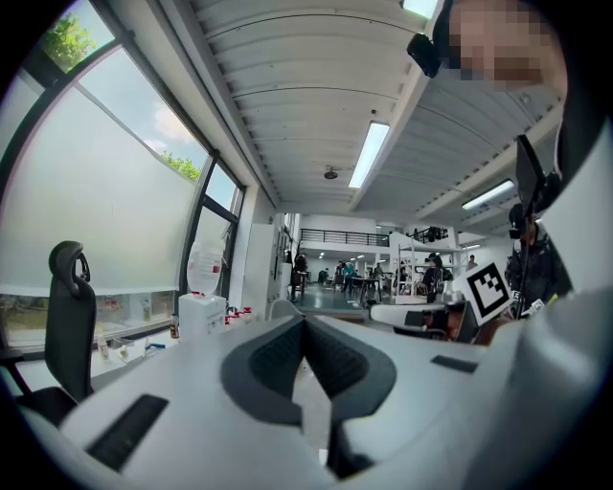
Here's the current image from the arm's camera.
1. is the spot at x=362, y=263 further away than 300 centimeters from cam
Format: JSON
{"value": true}
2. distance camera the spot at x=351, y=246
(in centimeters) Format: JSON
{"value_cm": 455.0}
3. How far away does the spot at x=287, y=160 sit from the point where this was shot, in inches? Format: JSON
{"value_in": 83.9}
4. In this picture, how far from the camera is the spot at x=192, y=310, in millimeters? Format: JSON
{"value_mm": 867}
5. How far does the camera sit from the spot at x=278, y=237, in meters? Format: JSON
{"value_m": 2.503}
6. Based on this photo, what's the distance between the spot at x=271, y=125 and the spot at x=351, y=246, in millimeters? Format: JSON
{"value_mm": 3938}
